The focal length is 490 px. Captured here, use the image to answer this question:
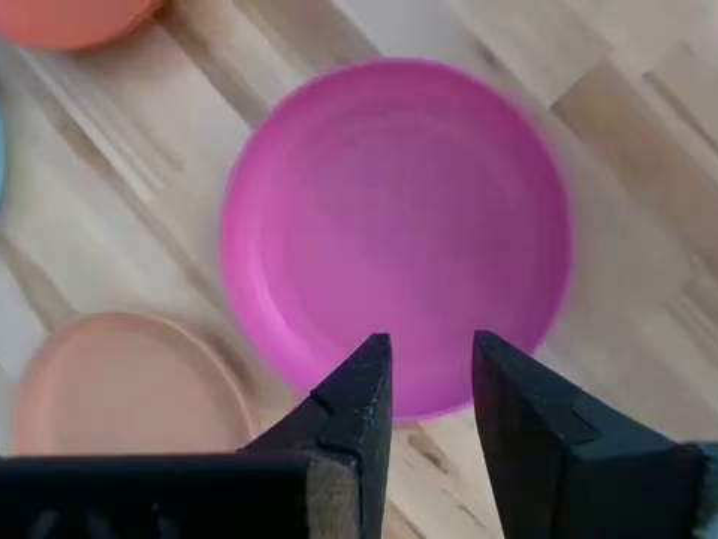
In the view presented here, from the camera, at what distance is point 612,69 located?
25.0cm

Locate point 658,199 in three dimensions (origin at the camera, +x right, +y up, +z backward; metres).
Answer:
(0.160, 0.037, -0.248)

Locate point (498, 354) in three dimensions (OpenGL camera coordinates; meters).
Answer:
(0.026, -0.016, -0.090)

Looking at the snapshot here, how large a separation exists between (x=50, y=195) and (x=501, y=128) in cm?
31.1

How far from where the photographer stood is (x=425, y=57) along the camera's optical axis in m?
0.276

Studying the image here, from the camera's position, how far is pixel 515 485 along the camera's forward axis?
0.250ft

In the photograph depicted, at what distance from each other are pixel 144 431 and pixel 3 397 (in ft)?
0.407

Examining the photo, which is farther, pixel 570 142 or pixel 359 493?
pixel 570 142

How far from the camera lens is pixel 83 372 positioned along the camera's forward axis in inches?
13.95

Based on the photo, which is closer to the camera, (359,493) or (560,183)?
(359,493)

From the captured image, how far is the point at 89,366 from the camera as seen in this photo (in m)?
0.353

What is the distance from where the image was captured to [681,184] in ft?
0.802

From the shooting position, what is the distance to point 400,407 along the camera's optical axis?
10.74 inches

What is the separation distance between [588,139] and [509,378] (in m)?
0.221

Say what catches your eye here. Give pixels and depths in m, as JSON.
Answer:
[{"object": "magenta plate", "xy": [394, 225], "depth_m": 0.284}]

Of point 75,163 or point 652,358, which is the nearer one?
point 652,358

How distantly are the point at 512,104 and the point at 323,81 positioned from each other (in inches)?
4.04

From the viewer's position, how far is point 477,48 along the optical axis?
10.54 inches
